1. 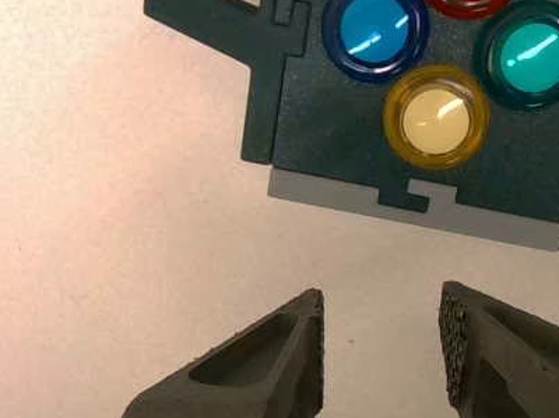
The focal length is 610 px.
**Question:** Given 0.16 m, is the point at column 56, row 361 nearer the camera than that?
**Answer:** no

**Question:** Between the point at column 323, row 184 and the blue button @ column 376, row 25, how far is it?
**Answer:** approx. 0.054 m

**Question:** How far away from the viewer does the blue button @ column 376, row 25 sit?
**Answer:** approx. 0.172 m

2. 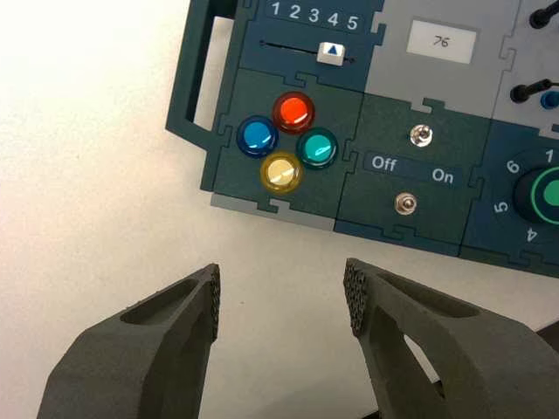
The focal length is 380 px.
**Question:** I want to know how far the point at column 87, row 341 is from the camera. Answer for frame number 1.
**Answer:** approx. 0.343 m

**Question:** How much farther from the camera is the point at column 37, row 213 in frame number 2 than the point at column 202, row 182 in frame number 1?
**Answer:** 0.079 m

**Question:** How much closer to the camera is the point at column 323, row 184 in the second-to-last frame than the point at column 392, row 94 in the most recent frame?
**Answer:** 0.092 m

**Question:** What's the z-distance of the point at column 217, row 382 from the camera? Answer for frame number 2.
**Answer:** approx. 0.390 m

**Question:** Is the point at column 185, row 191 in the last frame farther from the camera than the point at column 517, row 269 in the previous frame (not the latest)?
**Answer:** yes

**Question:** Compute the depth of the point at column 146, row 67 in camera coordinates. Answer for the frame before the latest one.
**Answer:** approx. 0.288 m

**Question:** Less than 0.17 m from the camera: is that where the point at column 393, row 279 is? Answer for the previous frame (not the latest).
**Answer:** no

